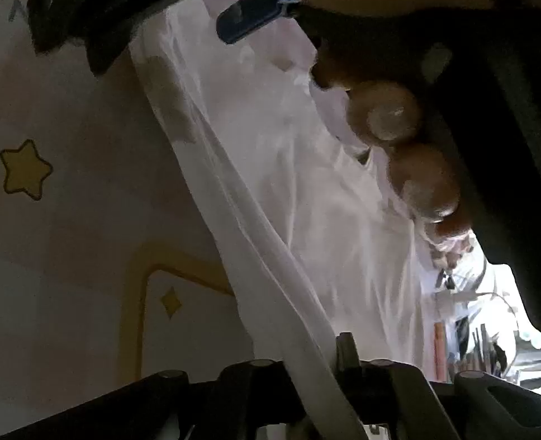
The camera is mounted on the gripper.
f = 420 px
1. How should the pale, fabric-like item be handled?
Grip it gently and lift it slowly so it doesn't snag or crease.
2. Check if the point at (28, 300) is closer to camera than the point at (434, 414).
no
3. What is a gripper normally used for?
It is used to grasp and hold objects.
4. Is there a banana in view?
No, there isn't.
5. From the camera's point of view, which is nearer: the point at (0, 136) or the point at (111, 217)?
the point at (0, 136)
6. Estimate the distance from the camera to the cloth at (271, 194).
30.4 centimetres
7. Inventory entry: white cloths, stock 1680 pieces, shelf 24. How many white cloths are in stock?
There are 1680 pieces in stock.
